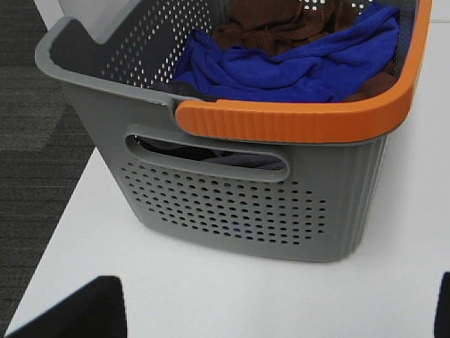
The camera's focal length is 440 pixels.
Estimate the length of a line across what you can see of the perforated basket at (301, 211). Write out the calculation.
Actual span ≈ 28.5 cm
Opposite edges: (102, 37), (355, 245)
Apparent span = √((355 - 102)² + (245 - 37)²) = 328 px
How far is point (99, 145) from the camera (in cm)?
34.6
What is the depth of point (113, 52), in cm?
39.4
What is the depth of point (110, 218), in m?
0.453
